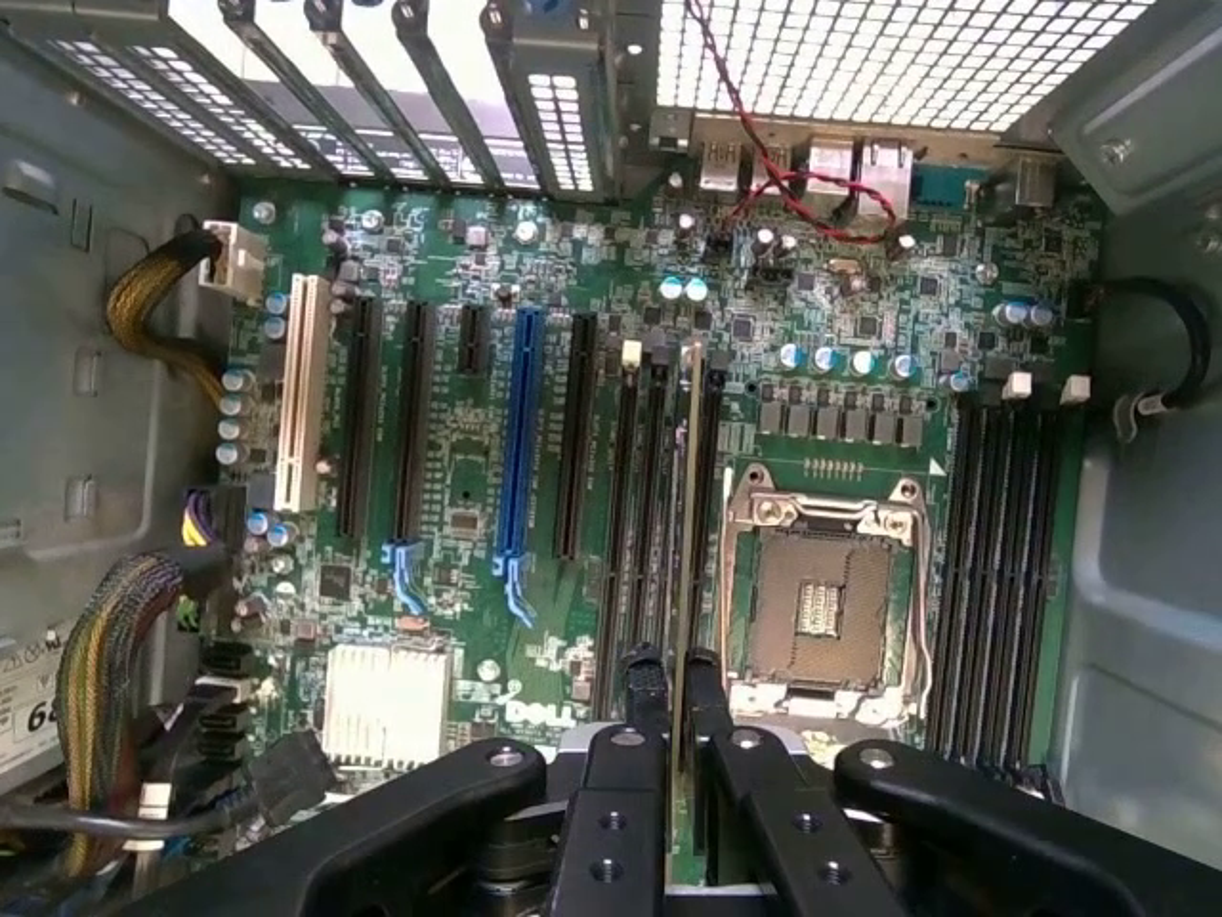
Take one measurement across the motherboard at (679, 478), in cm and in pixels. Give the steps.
Physical span: about 31.4 cm
Edge pixels: (230, 489), (1076, 469)
Span in pixels = sqrt((1076 - 230)^2 + (489 - 469)^2) = 846 px
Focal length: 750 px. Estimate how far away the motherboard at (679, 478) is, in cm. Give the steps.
Depth = focal length * physical span / span in pixels = 750 * 31.4 / 846 = 27.8 cm
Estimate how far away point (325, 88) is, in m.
0.206
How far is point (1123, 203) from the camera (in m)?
0.222
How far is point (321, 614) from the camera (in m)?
0.287
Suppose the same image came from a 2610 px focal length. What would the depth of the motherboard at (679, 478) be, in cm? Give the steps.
Depth = focal length * physical span / span in pixels = 2610 * 31.4 / 846 = 96.9 cm
